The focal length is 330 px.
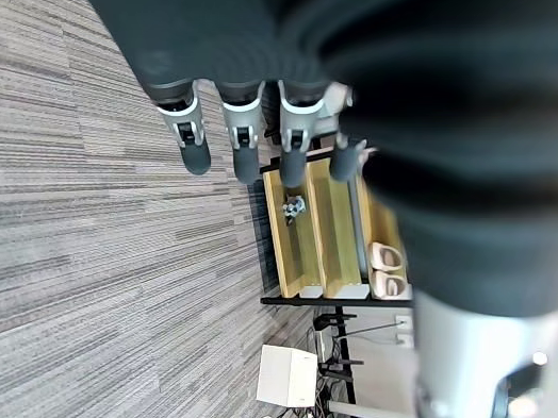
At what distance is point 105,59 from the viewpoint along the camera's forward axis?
784 mm

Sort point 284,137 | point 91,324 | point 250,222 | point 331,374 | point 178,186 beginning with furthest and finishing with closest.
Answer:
point 331,374 → point 250,222 → point 178,186 → point 91,324 → point 284,137

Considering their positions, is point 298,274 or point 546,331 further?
point 298,274

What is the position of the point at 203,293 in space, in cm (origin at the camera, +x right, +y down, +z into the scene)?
(-22.8, 25.5, 99.5)

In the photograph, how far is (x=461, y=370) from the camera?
0.059 metres

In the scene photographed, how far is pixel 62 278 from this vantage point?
0.652 meters

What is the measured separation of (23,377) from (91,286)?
185 mm

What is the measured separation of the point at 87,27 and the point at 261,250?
0.859 metres

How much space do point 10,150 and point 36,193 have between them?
0.267 feet

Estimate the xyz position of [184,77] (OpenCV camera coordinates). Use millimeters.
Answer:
(-25, -34, 89)

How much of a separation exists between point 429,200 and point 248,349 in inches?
48.31

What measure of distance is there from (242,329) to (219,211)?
423 millimetres

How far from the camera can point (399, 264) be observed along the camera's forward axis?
1.171 meters

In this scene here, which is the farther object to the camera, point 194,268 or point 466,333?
point 194,268

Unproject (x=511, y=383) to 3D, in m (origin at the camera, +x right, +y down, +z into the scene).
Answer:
(0.044, 0.033, 0.057)

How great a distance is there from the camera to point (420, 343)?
68mm

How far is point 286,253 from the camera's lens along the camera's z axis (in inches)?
50.79

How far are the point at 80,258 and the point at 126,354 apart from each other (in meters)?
0.244

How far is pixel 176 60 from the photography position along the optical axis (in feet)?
0.266

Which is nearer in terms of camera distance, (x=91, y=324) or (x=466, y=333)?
(x=466, y=333)

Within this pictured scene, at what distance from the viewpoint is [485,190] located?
0.158 ft

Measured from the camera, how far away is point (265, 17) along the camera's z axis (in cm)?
6.3

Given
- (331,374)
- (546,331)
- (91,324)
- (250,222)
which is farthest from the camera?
(331,374)
